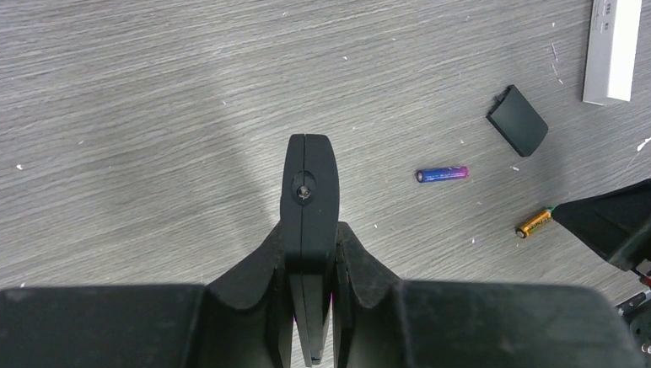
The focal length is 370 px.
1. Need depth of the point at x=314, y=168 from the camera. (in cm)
8.9 cm.
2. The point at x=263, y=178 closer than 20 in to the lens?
Yes.
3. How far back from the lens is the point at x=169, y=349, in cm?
3.1 cm.
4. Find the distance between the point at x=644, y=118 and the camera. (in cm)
37.7 cm.
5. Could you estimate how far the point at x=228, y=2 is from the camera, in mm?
247 mm.
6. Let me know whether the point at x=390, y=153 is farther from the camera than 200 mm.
Yes.
